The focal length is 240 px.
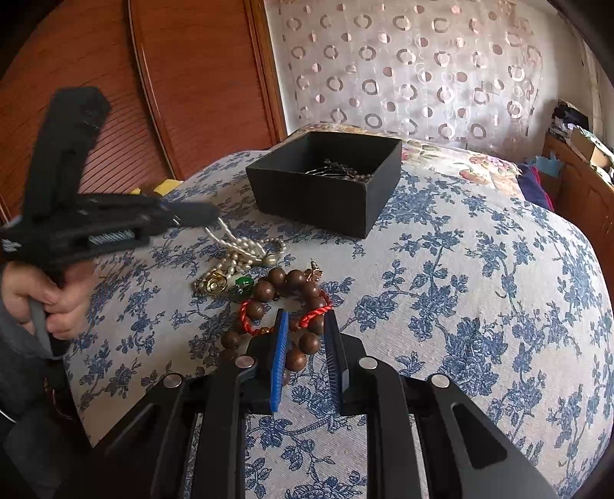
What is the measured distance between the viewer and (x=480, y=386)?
0.325 ft

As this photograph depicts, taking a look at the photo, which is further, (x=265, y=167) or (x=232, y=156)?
(x=232, y=156)

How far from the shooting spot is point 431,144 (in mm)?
1079

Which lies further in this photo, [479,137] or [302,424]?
[479,137]

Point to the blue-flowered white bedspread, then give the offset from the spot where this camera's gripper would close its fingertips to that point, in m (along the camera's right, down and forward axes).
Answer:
(479, 307), offset (0.126, -0.001, 0.007)

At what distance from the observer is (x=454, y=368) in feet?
0.37

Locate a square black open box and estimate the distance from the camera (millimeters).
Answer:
[326,196], 191 millimeters

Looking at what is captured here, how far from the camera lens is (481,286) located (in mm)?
148

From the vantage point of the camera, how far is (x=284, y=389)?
12.5 cm

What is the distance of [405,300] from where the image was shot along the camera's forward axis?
0.508ft

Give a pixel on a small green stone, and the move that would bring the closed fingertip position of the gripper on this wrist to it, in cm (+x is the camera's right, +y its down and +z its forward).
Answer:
[243,283], offset (-4.7, -1.8, 4.2)

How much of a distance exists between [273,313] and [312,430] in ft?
0.28

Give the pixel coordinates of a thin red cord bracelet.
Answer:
(322, 311)

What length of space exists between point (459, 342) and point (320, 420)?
10.0cm

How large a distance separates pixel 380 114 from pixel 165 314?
7.029 ft

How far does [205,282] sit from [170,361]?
0.07 metres

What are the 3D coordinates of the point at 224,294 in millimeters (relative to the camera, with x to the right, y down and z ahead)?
(-66, 29, 183)

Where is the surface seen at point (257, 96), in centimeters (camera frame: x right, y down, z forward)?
(-27.0, -91.0, 107.5)

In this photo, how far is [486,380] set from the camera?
0.330ft

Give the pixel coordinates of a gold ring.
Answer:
[215,284]

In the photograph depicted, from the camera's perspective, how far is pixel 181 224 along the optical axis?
0.510ft
